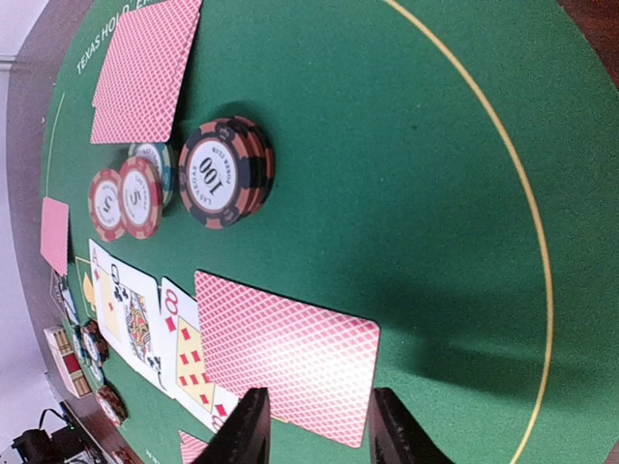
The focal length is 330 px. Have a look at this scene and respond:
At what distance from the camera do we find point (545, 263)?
0.244 feet

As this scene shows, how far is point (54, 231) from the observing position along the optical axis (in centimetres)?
24.7

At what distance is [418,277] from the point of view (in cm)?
9.4

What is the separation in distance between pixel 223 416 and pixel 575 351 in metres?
0.17

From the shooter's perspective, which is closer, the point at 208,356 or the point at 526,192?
the point at 526,192

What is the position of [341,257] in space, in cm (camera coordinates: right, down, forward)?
(0.9, 0.9, 10.6)

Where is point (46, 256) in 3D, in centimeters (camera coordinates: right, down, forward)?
(-27.9, 2.8, 26.3)

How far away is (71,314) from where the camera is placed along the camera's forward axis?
263mm

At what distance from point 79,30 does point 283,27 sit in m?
0.23

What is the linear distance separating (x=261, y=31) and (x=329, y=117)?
0.05 m

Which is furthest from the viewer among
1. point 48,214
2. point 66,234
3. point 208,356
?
point 48,214

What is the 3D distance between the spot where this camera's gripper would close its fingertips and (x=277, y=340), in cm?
3.9

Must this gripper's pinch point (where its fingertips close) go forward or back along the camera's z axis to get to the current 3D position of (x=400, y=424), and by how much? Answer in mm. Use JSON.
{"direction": "back", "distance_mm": 23}

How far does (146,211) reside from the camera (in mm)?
136

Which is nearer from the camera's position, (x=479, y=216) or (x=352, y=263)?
(x=479, y=216)

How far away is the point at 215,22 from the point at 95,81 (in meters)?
0.13

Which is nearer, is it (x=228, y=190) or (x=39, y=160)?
(x=228, y=190)

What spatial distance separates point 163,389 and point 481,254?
20.7cm

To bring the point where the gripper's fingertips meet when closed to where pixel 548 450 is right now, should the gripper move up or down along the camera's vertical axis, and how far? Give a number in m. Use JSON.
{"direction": "down", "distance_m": 0.024}

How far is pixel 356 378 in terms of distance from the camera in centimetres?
11.1

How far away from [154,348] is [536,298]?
202 mm

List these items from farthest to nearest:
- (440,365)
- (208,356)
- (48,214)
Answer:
1. (48,214)
2. (208,356)
3. (440,365)

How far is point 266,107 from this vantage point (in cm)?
11.1

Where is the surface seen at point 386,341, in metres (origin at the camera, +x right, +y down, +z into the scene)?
(0.024, 0.037, 0.103)

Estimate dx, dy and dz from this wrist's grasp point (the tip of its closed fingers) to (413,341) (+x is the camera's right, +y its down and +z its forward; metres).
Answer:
(0.030, -0.019, 0.006)

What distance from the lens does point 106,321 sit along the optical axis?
0.22 m

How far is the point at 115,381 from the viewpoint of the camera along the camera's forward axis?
0.24 metres
